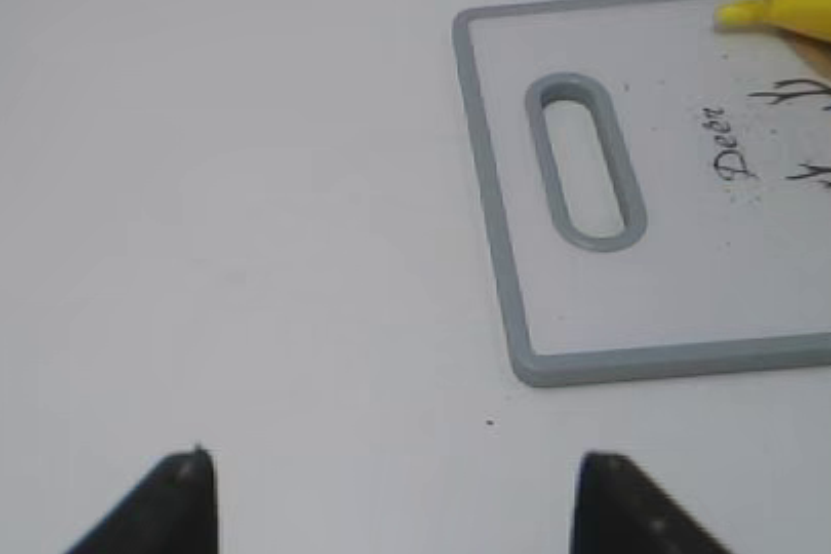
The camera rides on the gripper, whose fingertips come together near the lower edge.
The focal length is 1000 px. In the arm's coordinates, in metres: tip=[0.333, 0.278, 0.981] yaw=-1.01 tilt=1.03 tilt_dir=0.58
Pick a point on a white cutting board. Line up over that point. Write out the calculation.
White cutting board: at (760, 269)
Where the gripper would land: below the image
Error right in the image ≈ 0.147 m
Error up in the image ≈ 0.206 m
Image right, in the arm's axes = (cos(yaw), sin(yaw)) = (cos(-1.01), sin(-1.01)) = (0.532, -0.847)
Image up, in the arm's axes = (-sin(yaw), cos(yaw)) = (0.847, 0.532)
Move = error right × image right + error up × image up = 0.147 × (0.532, -0.847) + 0.206 × (0.847, 0.532) = (0.253, -0.015) m
Target = tip + move = (0.333, 0.278) + (0.253, -0.015) = (0.586, 0.263) m
Distance to move = √(0.253² + (-0.015)²) = 0.253 m
Lined up before the move (within 0.02 m)? 0.253 ≥ 0.02, so no
